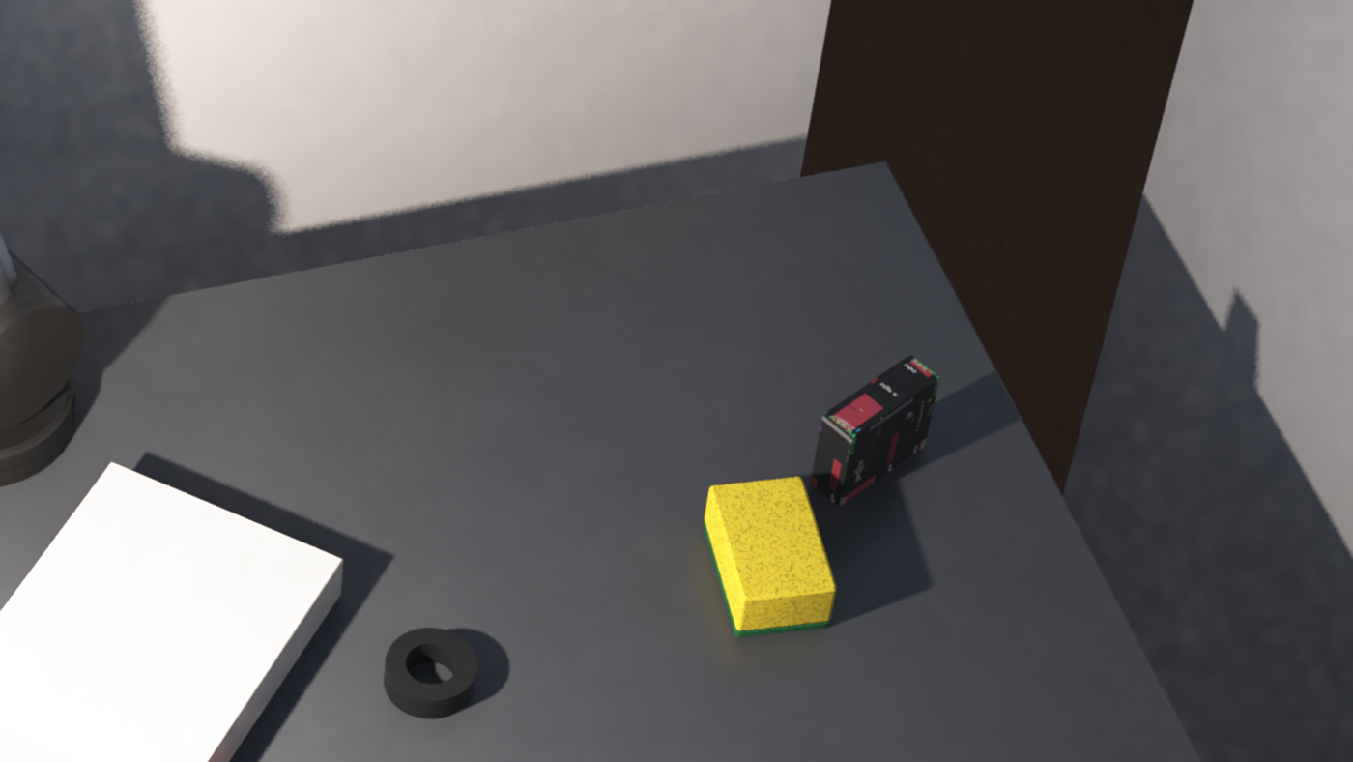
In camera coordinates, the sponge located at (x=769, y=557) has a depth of 2.6 m.
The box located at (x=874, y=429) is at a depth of 2.7 m.
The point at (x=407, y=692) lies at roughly 2.6 m from the camera.
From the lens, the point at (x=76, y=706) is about 2.5 m away.
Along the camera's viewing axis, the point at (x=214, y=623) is 2.6 m out.
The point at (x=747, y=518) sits 2.7 m from the camera.
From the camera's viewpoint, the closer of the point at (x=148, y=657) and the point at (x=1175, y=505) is the point at (x=148, y=657).
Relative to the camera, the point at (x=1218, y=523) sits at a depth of 3.1 m.
